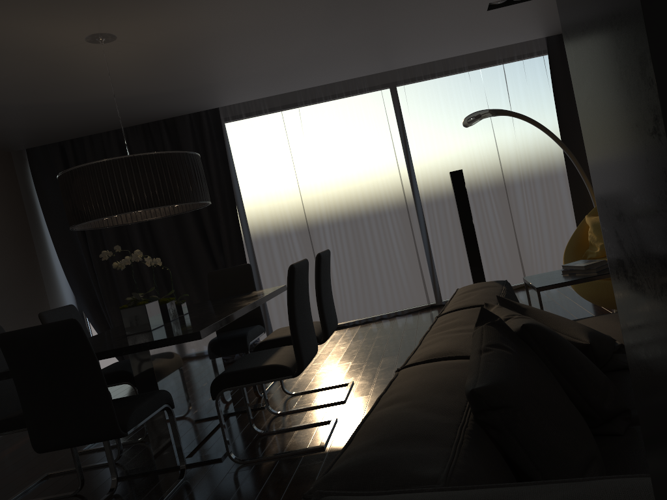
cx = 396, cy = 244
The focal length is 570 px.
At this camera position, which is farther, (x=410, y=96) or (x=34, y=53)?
(x=410, y=96)

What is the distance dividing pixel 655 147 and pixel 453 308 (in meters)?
2.20

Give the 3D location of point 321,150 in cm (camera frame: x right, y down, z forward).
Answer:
(-81, -101, 618)

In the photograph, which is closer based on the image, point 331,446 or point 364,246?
point 331,446

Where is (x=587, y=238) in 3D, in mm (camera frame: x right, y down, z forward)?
(1603, -48, 4801)

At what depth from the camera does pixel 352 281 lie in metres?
6.23

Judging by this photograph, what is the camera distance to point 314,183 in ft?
20.1

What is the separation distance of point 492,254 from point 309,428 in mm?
3476

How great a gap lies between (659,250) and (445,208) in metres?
6.02

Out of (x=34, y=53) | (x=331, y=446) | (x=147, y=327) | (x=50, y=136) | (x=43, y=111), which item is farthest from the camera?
(x=50, y=136)

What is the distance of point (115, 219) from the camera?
132 inches

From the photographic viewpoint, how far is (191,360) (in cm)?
354

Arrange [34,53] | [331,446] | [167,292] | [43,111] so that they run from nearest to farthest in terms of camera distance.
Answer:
1. [331,446]
2. [34,53]
3. [43,111]
4. [167,292]

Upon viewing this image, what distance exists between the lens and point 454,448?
3.46ft

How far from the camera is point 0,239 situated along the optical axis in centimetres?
523

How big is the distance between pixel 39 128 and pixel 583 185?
204 inches

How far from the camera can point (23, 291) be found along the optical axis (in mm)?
5378

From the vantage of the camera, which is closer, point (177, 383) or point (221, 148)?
point (177, 383)

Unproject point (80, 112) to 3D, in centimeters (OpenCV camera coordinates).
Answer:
(-267, -111, 485)

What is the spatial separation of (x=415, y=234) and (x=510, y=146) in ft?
4.63

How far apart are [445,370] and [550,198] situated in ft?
16.8

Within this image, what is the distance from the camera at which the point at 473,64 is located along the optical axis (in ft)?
20.2

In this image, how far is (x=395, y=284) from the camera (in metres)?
6.25
